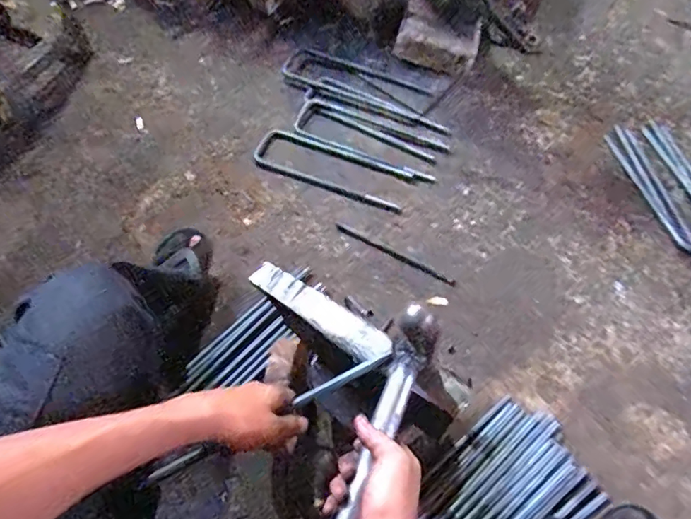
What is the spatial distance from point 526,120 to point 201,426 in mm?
1116

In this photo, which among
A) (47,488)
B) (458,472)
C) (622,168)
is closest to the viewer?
(47,488)

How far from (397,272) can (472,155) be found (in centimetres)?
38.9

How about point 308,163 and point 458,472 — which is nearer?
point 458,472

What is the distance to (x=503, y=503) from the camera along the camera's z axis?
0.819 metres

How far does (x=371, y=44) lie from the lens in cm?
128.4

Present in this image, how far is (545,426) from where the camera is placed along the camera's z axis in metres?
0.886

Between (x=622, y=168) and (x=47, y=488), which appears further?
(x=622, y=168)

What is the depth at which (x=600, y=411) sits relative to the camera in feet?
3.003

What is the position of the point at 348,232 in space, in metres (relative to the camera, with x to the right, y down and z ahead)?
(0.007, -0.058, 1.097)

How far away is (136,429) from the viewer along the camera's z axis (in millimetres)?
400

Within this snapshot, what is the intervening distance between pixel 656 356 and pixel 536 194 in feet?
1.386

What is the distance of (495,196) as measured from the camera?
3.783ft

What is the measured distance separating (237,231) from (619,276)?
818 mm

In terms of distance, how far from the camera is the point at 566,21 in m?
1.427

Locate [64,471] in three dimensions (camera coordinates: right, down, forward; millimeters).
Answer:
(-204, 154, 363)

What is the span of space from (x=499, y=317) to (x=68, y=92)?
1206mm

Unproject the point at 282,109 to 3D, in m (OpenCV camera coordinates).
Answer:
(-0.156, -0.375, 1.250)

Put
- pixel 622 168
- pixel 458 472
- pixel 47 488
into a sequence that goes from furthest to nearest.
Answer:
pixel 622 168 > pixel 458 472 > pixel 47 488

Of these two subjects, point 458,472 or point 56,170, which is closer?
point 458,472

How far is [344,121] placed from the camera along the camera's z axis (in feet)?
4.066

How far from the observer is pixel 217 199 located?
115.4cm

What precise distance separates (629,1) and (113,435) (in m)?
1.722
